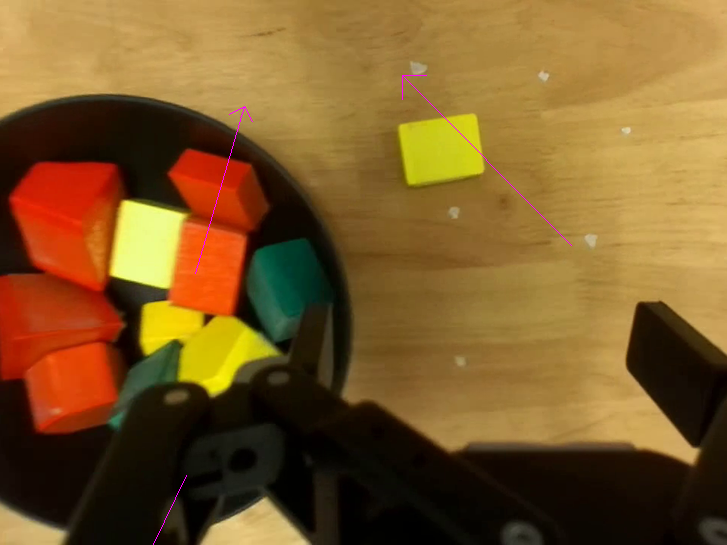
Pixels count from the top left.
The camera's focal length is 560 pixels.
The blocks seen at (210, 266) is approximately 1.1in in width.
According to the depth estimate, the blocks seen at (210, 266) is 9.1in from the camera.
